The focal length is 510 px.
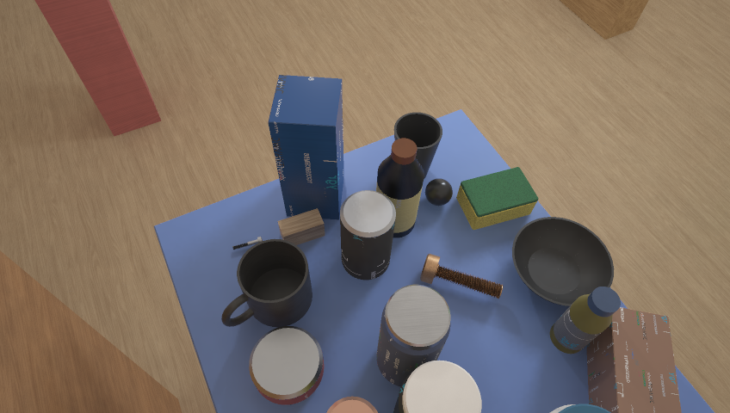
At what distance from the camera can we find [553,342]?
638 millimetres

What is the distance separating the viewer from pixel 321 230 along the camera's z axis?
0.703 metres

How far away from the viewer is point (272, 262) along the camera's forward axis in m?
0.668

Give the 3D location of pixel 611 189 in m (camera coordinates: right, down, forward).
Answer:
(0.814, -0.055, 1.684)

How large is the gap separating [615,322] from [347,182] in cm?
40.1

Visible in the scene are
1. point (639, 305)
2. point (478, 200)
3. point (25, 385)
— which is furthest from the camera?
point (639, 305)

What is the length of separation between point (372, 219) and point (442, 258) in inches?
6.25

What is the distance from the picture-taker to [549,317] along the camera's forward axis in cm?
65.9

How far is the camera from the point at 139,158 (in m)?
1.712

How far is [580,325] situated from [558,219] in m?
0.174

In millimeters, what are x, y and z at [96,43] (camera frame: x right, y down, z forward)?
(-778, -473, 1481)

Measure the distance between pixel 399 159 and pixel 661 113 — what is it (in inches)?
66.41

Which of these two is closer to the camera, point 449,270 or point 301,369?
point 301,369

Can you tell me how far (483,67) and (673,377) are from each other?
1.630 meters

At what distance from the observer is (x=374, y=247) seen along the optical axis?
0.605 metres

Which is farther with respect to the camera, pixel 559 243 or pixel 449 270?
pixel 559 243

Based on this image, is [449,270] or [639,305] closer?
[449,270]

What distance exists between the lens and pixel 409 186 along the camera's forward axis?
623 millimetres

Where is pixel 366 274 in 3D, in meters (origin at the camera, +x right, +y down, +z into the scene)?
(0.002, 0.088, 0.662)

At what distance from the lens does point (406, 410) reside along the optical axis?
0.461 m

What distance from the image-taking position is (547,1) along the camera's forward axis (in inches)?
88.33

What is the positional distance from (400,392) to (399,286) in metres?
0.204

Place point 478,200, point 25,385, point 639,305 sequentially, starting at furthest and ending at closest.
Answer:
point 639,305, point 478,200, point 25,385
